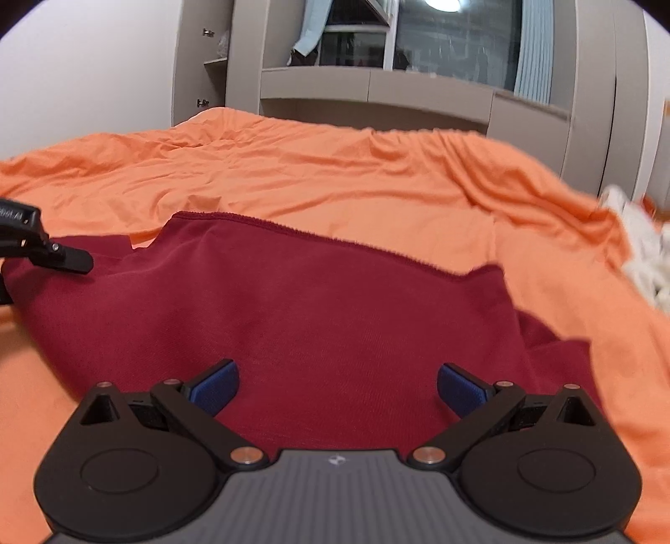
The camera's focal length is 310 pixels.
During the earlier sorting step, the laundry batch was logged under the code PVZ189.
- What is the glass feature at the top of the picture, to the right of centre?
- It is a window.
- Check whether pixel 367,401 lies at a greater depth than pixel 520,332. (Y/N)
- N
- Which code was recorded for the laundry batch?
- The laundry batch was recorded under the code PVZ189.
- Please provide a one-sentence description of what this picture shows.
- A dark red piece of clothing or cloth lies on a rumpled orange sheet in a room with a window, with black gripper fingers in the foreground.
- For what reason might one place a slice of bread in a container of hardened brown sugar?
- The bread releases moisture that softens the sugar.
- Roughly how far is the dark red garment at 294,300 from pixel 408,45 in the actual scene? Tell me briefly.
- About 2638 mm.
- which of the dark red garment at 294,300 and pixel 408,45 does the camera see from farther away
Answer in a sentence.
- That would be pixel 408,45.
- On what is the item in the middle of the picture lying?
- On an orange sheet.
